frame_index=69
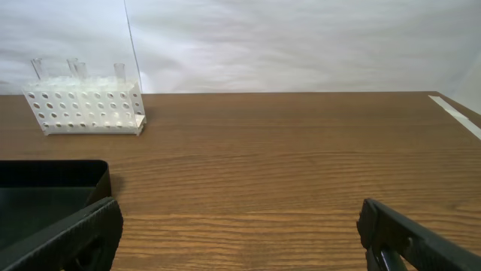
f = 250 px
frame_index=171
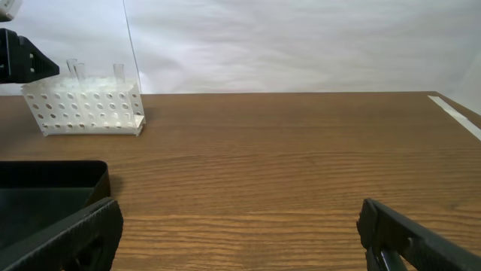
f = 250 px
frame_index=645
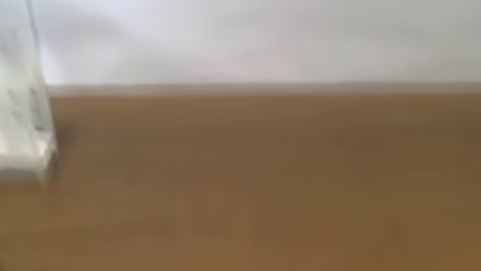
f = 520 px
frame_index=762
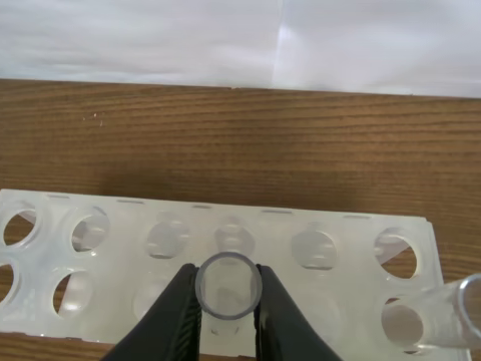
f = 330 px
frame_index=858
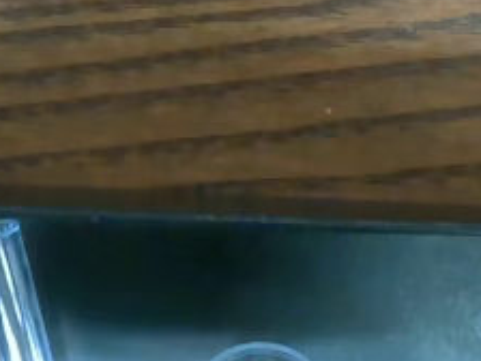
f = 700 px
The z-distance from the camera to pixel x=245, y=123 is 5.1 inches.
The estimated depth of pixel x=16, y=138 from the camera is 5.2 inches.
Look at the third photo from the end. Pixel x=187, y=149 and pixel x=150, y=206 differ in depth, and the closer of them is pixel x=150, y=206.
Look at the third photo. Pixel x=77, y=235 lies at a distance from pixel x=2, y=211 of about 3.0 inches.
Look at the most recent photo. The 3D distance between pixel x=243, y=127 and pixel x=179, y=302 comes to 1.4 inches.
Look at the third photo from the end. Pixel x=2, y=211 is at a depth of 16.5 inches.
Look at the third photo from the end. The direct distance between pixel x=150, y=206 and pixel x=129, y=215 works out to 0.8 inches.
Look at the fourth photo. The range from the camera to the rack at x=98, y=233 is 5.2 inches.
